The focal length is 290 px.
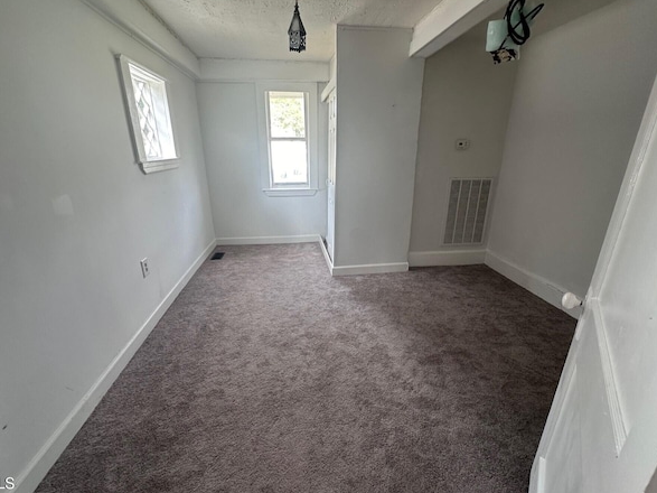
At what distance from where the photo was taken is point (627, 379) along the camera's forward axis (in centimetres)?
55

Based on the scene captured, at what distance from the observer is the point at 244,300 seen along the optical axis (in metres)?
2.65

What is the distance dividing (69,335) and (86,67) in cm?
144

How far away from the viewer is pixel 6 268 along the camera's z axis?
1127 mm

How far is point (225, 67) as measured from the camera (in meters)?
3.40

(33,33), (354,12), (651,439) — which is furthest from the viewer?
(354,12)

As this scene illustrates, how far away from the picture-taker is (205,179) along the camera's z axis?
12.2 feet

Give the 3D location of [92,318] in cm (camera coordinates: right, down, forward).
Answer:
(-129, 39, 160)

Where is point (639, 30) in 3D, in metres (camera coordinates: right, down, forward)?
(1.99, -1.38, 1.78)

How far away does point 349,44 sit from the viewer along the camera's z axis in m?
2.45

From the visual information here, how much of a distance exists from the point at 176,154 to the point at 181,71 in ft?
3.19

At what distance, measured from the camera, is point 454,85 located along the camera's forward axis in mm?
2784

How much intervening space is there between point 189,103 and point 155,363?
279 centimetres

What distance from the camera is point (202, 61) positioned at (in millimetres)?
3351

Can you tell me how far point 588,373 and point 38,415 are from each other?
6.66 ft

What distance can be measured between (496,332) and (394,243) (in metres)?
1.28

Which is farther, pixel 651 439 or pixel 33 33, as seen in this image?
pixel 33 33

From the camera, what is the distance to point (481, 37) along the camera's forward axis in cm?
261

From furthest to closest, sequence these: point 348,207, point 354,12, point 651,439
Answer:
point 348,207 > point 354,12 > point 651,439

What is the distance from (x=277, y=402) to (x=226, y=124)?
10.8 ft

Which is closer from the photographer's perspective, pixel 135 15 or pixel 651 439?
pixel 651 439

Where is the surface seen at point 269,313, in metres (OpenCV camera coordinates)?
(-0.50, 0.56, 2.45)
